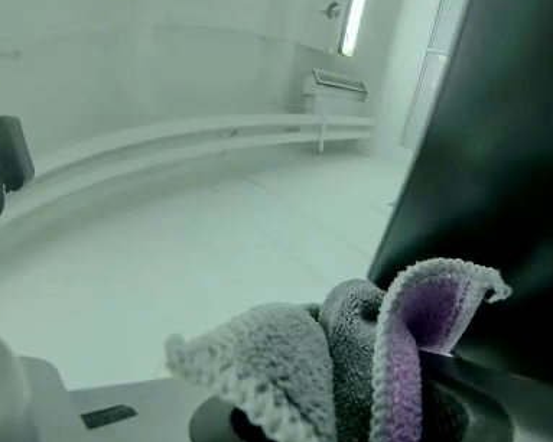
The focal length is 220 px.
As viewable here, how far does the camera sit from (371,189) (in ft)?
6.046

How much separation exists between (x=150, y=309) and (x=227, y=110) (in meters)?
2.196

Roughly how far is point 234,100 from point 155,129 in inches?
49.60

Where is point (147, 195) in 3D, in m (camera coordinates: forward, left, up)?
(1.765, 1.039, 0.207)

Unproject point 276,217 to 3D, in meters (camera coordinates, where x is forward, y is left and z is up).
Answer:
(1.448, 0.002, 0.024)

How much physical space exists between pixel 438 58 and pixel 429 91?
404 mm

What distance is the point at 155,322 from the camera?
826mm

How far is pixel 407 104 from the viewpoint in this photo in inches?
86.72

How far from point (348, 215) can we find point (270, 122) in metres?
1.069

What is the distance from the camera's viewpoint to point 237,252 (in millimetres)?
1173

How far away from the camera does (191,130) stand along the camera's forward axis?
155.6 centimetres

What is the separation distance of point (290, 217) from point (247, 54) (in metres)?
1.985

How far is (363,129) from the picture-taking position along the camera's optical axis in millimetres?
2718

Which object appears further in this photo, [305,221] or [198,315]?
[305,221]

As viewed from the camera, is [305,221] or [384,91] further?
[384,91]

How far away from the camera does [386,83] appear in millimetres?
2348

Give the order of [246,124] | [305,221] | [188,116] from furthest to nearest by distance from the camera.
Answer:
1. [188,116]
2. [246,124]
3. [305,221]

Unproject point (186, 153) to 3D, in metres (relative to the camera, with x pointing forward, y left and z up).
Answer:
(1.607, 0.657, 0.479)

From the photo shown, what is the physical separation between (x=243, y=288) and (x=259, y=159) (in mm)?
1750

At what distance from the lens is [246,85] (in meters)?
2.380

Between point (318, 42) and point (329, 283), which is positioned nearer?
point (329, 283)

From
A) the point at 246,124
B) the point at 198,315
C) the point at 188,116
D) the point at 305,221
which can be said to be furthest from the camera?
the point at 188,116

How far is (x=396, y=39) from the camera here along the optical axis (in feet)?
6.627
